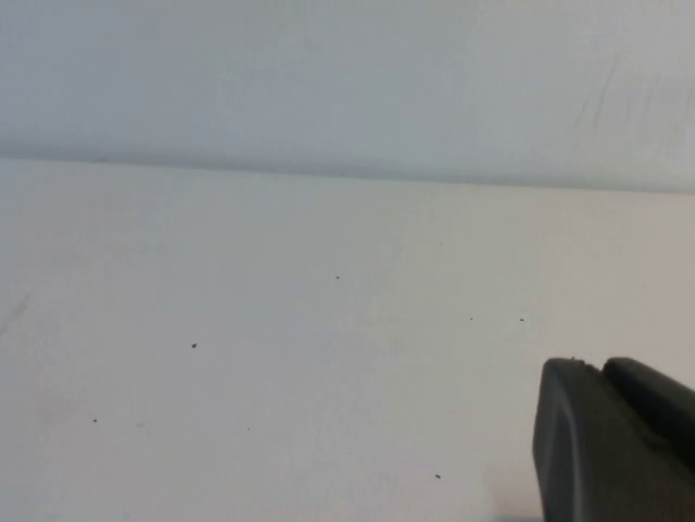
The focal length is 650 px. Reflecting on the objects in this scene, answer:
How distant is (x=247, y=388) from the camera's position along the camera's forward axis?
45.9cm

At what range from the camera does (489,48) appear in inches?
27.21

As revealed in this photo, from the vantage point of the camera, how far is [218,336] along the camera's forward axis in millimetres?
508

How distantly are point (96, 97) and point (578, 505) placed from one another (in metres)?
0.747

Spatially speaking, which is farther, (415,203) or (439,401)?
(415,203)

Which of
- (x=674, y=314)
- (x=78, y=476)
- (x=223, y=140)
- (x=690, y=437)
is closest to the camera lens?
(x=690, y=437)

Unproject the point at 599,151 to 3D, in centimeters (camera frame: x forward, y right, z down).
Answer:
(76.3, 29.6, -13.6)

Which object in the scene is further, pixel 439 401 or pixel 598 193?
pixel 598 193

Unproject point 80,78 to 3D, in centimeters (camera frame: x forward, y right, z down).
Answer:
(70.9, -28.1, -20.5)

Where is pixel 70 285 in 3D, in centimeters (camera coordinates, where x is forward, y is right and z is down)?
(55.9, -23.1, 1.3)

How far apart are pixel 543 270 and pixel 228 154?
1.243 feet

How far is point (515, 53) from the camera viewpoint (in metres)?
0.696

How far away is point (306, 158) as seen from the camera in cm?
76.9

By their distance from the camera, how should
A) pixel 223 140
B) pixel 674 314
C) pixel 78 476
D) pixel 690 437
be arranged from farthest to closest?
pixel 223 140 > pixel 674 314 > pixel 78 476 > pixel 690 437

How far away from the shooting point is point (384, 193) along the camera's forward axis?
0.741m

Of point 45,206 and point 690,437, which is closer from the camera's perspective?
point 690,437

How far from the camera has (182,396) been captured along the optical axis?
0.451 m

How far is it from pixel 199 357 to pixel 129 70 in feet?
1.222

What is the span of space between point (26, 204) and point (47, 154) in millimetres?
110

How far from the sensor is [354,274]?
0.593 metres

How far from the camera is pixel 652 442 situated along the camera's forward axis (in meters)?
0.084

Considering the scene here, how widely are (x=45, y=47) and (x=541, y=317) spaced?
22.17 inches

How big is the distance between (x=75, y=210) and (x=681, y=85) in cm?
65.9
